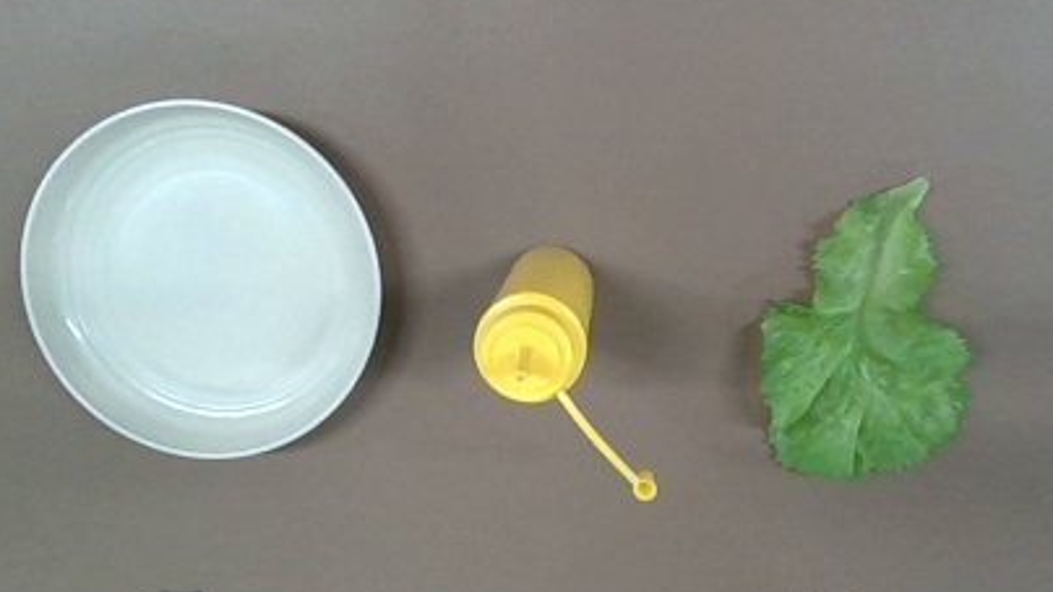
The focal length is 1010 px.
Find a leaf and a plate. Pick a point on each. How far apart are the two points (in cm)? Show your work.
Leaf: pixel (861, 382), depth ≈ 54.6 cm
Plate: pixel (199, 251), depth ≈ 56.1 cm
Gap in the image plane ≈ 37.1 cm
Depth gap = 56.1 - 54.6 = 1.5 cm
Straight-line distance = √(gap in the image plane² + depth gap²) = √(37.1² + 1.5²) = 37.1 cm
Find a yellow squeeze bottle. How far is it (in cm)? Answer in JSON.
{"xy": [535, 324], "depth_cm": 41.3}
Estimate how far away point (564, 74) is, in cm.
54.1
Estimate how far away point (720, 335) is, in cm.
56.3
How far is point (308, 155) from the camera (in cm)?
53.2
